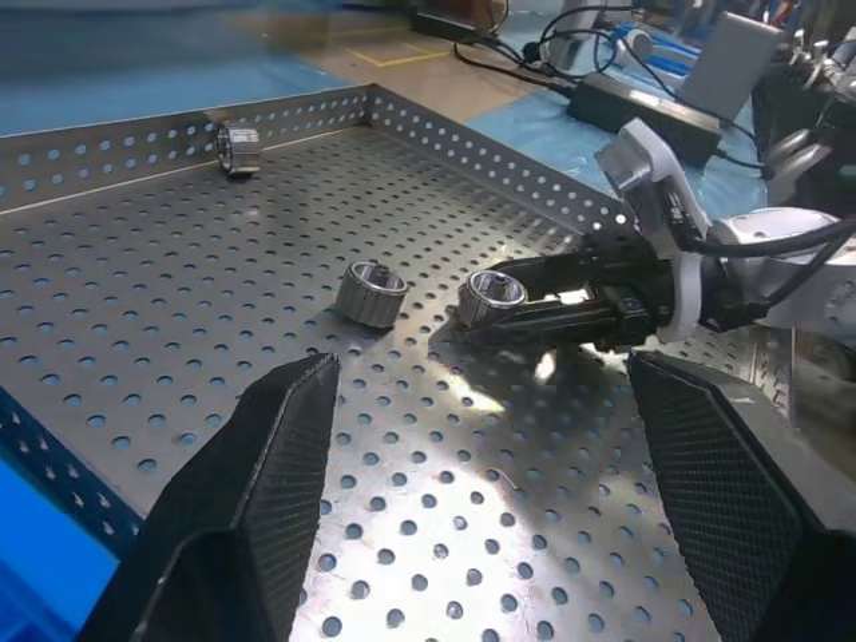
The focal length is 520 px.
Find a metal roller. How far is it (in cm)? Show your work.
Location: (372, 290)
Edges: (359, 323), (383, 264)
Size in the image = √((383 - 359)² + (323 - 264)²) = 64 px
Real size ≈ 3.3 cm
Distance from the camera = focal length × real size / size in the image = 520 × 3.3 / 64 = 26.8 cm
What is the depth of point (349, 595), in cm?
16.9
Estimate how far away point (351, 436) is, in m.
0.22
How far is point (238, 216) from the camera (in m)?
0.33
